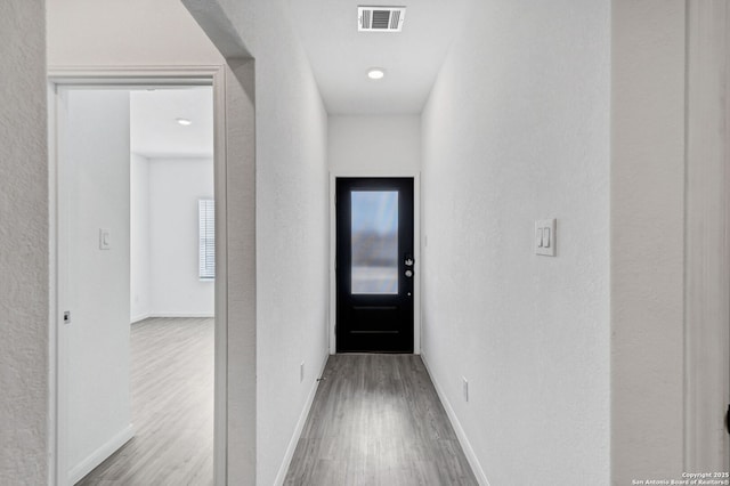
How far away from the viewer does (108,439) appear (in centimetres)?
234

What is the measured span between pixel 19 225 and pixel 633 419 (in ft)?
4.11

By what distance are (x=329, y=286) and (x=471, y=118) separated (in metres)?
2.62

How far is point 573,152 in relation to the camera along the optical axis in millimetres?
1105

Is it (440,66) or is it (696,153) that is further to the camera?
(440,66)

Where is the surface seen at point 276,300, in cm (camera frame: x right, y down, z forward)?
(-45, 29, 196)

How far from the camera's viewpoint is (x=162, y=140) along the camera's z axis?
18.3ft

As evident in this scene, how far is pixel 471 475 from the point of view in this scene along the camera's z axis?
212 cm

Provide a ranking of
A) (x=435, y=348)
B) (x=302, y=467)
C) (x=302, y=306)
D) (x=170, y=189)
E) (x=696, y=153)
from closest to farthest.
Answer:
(x=696, y=153)
(x=302, y=467)
(x=302, y=306)
(x=435, y=348)
(x=170, y=189)

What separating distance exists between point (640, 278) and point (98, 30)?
2254mm

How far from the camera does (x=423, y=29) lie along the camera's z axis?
8.34 ft

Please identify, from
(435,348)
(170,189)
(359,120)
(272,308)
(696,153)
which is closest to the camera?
(696,153)

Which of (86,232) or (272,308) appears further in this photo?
(86,232)

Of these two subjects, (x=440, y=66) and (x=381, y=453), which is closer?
(x=381, y=453)

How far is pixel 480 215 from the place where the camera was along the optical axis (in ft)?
6.65

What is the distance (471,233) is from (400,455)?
1380mm

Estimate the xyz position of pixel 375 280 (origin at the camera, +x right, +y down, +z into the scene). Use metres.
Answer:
(0.12, 0.42, 4.36)

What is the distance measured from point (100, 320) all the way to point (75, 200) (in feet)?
2.32

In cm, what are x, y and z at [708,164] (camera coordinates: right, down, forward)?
(74, -17, 84)

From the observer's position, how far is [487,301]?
75.2 inches

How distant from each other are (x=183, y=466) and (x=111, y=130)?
6.74 ft

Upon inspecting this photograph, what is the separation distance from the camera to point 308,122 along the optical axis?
3035mm

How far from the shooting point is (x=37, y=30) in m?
0.57
